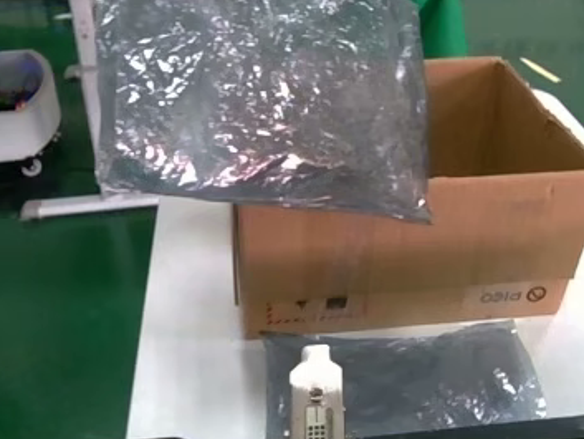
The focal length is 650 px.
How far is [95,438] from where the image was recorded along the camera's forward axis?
1.321 metres

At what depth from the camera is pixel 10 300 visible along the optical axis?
5.352 ft

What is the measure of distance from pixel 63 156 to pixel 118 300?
0.769 m

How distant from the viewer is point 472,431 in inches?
13.96

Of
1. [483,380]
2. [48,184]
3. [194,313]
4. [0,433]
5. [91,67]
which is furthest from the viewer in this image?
[48,184]

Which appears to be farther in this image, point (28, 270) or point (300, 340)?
point (28, 270)

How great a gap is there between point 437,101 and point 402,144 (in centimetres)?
34.4

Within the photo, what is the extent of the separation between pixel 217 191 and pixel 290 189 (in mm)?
47

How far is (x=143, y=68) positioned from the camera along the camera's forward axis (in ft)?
1.093

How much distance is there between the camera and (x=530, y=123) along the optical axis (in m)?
0.660

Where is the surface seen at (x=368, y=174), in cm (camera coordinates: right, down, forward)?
(4.7, -2.7, 40.1)

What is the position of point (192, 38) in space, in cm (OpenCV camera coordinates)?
(-5.4, -9.8, 35.1)

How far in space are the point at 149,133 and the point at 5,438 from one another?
48.07 inches

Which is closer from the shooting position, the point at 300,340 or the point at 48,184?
the point at 300,340

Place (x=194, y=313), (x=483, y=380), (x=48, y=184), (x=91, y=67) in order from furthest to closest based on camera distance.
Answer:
(x=48, y=184)
(x=91, y=67)
(x=194, y=313)
(x=483, y=380)

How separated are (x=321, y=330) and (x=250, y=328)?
67 millimetres

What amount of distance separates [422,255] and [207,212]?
0.297 meters

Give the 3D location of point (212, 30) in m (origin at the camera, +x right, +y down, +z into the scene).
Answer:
(-0.044, -0.104, 0.358)

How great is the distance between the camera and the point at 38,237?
6.027 ft

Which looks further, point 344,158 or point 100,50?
point 344,158

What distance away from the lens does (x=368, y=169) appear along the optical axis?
400 mm

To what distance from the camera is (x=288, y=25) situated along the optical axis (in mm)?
385

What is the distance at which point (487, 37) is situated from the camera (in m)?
3.185
